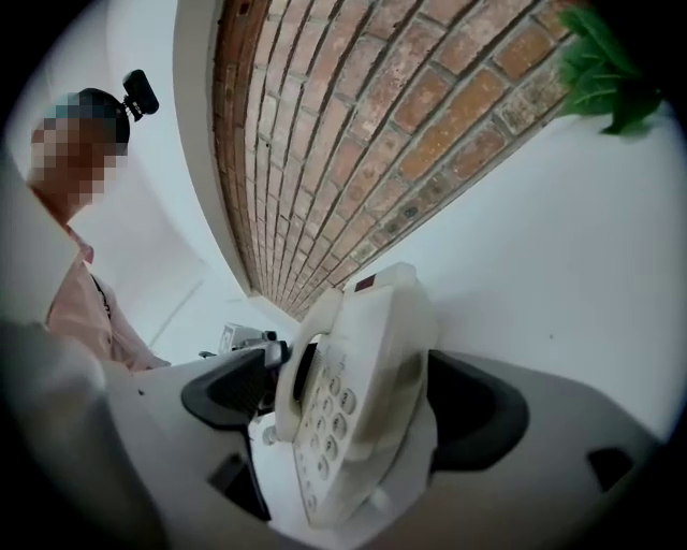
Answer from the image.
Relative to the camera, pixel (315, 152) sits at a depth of 30.8 cm.
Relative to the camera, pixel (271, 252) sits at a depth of 82.5 cm.
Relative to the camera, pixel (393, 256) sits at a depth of 37.9 cm.
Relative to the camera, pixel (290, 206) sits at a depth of 48.4 cm.
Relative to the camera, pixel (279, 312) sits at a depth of 200.1 cm.
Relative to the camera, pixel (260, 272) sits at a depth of 120.9 cm.
